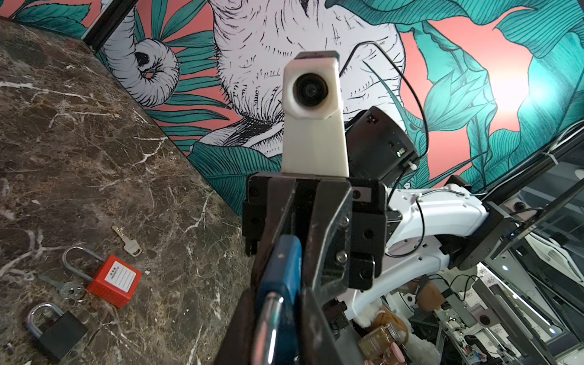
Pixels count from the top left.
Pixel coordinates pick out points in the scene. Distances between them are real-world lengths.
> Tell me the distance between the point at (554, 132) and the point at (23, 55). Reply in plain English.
distance from the point at (554, 132) to the point at (23, 55) is roughly 1200 millimetres
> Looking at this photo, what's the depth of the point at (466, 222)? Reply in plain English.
The estimated depth of the point at (466, 222) from the camera is 380 millimetres.
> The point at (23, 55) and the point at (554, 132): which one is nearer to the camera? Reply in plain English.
Checking the point at (23, 55) against the point at (554, 132), the one with less depth is the point at (23, 55).
